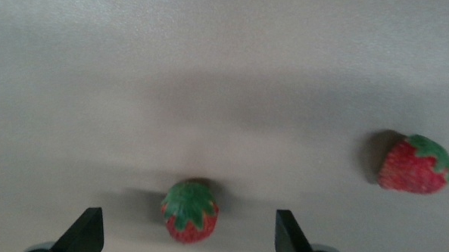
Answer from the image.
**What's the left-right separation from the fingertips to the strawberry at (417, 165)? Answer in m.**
Probably 0.115 metres right.

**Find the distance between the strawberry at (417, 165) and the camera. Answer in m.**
Roughly 0.147 metres from the viewpoint.

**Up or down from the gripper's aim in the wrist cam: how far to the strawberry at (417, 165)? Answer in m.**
Jog 0.033 metres up.

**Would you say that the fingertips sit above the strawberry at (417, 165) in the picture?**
No.

